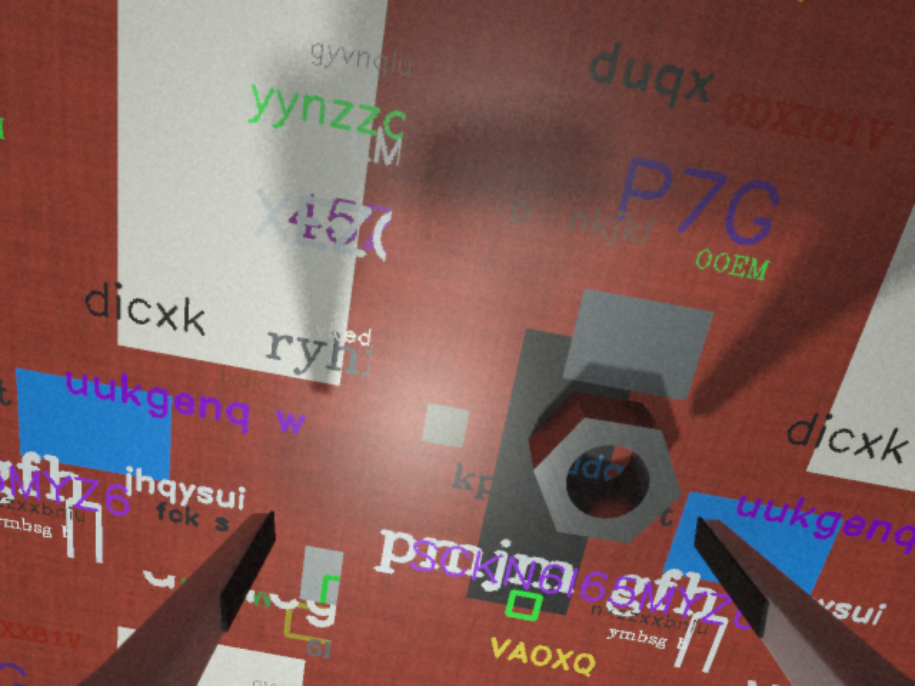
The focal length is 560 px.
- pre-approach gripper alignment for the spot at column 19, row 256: Left: 14.4cm; up: 6.6cm.
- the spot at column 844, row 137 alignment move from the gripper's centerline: Right: 10.0cm; up: 10.0cm.
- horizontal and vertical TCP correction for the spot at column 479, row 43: Left: 0.1cm; up: 12.4cm.
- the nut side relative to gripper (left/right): Right.
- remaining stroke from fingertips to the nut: 3.2cm.
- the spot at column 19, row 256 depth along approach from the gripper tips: 4.8cm.
